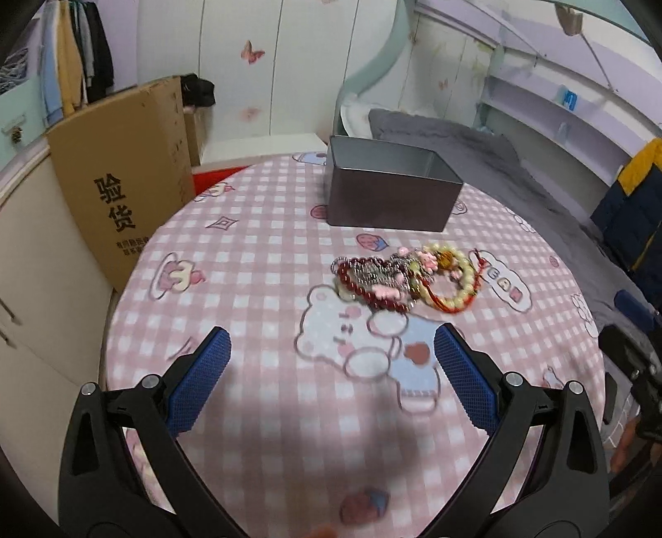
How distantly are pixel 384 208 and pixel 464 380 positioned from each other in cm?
20.3

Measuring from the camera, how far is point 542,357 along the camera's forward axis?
17.0cm

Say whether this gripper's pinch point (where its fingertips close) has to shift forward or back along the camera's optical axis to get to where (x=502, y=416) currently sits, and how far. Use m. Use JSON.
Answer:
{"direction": "back", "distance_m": 0.078}

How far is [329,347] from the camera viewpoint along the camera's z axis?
171 mm

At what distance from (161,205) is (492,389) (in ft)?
2.882

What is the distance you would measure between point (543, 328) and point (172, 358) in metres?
0.341

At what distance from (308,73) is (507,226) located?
1.282 metres

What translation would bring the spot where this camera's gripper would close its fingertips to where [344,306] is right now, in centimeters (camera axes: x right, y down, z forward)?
(0.9, 0.6, 6.7)

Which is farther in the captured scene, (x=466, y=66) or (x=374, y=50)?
(x=466, y=66)

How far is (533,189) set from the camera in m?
0.972

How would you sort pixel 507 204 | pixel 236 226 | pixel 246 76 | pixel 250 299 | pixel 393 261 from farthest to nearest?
pixel 246 76 > pixel 507 204 > pixel 236 226 > pixel 393 261 > pixel 250 299

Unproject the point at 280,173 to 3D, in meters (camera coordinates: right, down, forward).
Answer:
(-0.073, -0.113, 0.338)

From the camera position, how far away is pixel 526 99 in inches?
43.42

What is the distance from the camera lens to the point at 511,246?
290 millimetres

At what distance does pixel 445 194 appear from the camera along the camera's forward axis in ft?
0.813

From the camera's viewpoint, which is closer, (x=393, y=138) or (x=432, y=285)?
(x=432, y=285)

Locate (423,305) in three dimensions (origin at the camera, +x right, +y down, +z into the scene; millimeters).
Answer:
(78, 43, 207)

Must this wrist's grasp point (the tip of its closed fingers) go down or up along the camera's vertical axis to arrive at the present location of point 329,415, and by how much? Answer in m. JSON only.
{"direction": "down", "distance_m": 0.065}

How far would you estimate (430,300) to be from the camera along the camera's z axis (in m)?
0.206

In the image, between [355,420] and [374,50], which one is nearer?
[355,420]

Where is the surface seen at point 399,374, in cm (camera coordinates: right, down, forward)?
(4.6, 8.3, 16.1)

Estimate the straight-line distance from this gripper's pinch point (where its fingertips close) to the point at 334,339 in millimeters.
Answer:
53

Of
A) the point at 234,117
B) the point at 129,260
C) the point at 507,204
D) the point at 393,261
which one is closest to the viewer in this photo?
the point at 393,261

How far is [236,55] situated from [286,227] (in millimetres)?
1257

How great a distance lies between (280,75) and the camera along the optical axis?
108.5 cm

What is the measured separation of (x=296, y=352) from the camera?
16.5cm

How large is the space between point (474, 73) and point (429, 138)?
0.888m
